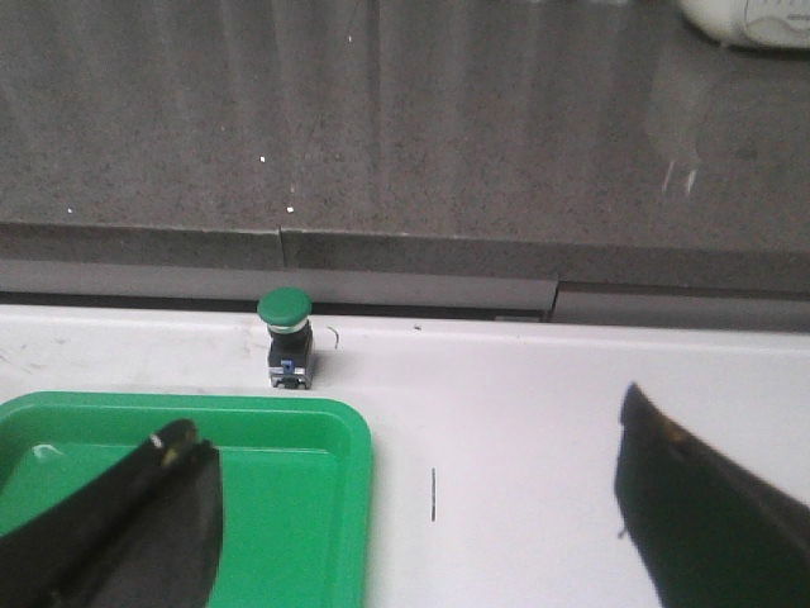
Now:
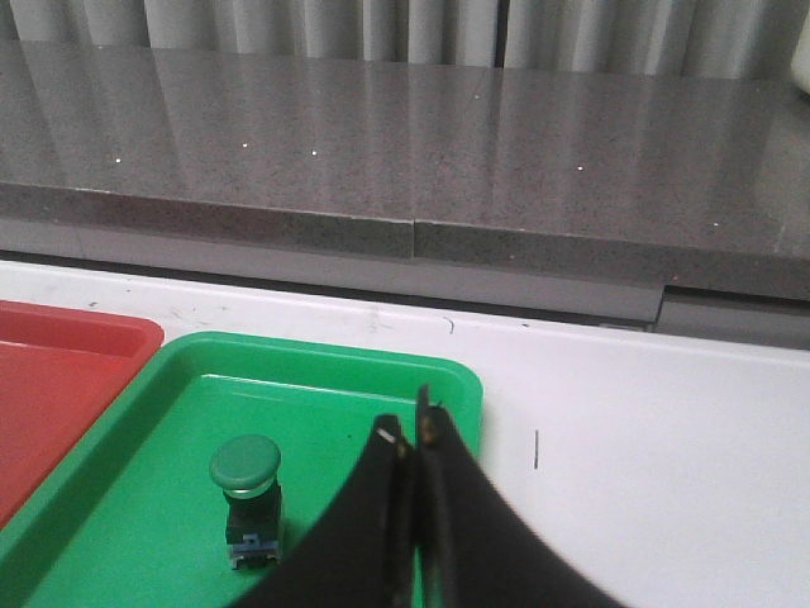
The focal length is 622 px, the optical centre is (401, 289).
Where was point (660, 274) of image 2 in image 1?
[554, 271]
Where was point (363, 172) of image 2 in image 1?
[218, 160]
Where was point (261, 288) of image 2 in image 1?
[108, 307]
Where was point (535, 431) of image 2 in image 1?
[432, 470]
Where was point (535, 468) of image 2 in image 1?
[433, 520]
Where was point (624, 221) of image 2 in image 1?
[515, 210]
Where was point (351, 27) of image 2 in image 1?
out of view
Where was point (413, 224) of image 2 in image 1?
[278, 234]
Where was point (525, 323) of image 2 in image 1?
[417, 325]
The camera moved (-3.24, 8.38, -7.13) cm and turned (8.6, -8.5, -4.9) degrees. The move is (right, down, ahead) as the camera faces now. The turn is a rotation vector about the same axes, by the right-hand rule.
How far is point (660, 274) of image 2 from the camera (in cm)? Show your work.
Same point in image 1: (554, 271)
Lens distortion: small
With the camera's turn undone = (554, 271) rotated by (-8.6, 8.5, 4.9) degrees = (655, 384)
Disparity in y = 384 − 274 = 110 px
Pixels from centre = 384 − 289 = 95 px
Depth = (focal length × move down − pixels from centre × move ahead) / disparity = (622 × 8.38 − 95 × (-7.13)) / 110 = (5212.36 − (-677.35)) / 110 = 5889.71 / 110 = 53.5 cm
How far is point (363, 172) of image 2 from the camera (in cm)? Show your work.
Same point in image 1: (218, 160)
Lens distortion: small
With the camera's turn undone = (218, 160) rotated by (-8.6, 8.5, 4.9) degrees = (325, 247)
Disparity in y = 247 − 172 = 75 px
Pixels from centre = 247 − 289 = -42 px
Depth = (focal length × move down − pixels from centre × move ahead) / disparity = (622 × 8.38 − (-42) × (-7.13)) / 75 = (5212.36 − 299.46) / 75 = 4912.9 / 75 = 65.5 cm
